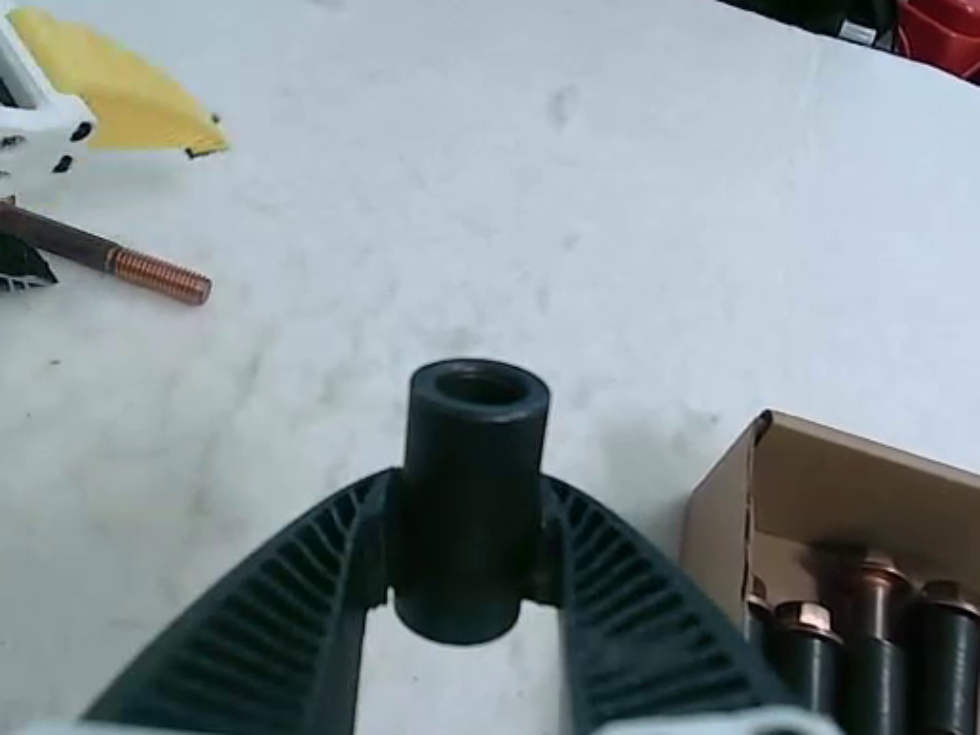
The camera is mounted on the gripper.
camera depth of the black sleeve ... 5 inches
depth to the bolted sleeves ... 9 inches
